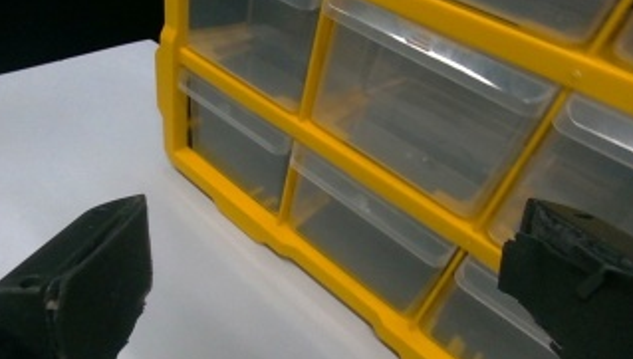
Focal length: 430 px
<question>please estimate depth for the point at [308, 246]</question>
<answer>~32.3 cm</answer>
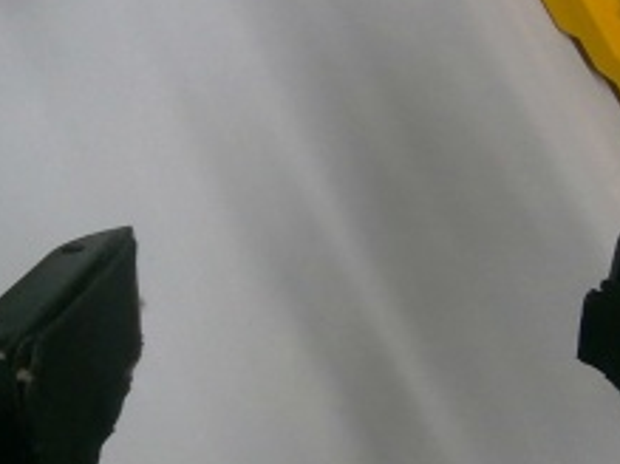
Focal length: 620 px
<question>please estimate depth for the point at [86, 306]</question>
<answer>~7.8 cm</answer>
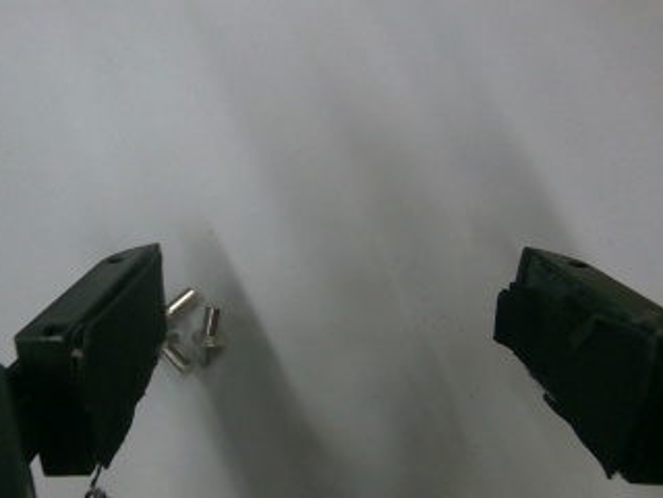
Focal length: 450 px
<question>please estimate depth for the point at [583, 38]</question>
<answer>~15.8 cm</answer>
